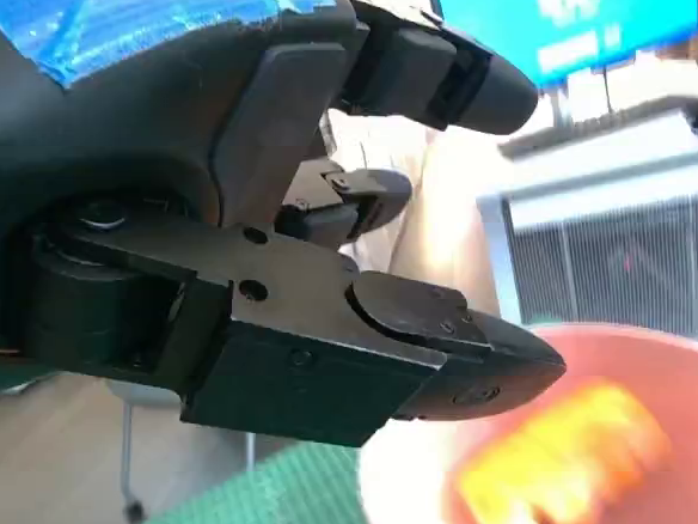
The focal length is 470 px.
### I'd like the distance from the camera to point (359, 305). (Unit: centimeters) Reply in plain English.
Looking through the camera, point (359, 305) is about 6.9 cm away.

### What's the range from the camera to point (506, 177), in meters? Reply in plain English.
Point (506, 177) lies at roughly 0.943 m from the camera.

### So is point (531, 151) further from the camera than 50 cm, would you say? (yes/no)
Yes.

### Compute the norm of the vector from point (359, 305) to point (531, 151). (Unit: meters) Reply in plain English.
The actual distance between point (359, 305) and point (531, 151) is close to 1.078 m.

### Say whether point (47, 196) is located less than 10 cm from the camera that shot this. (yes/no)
Yes.

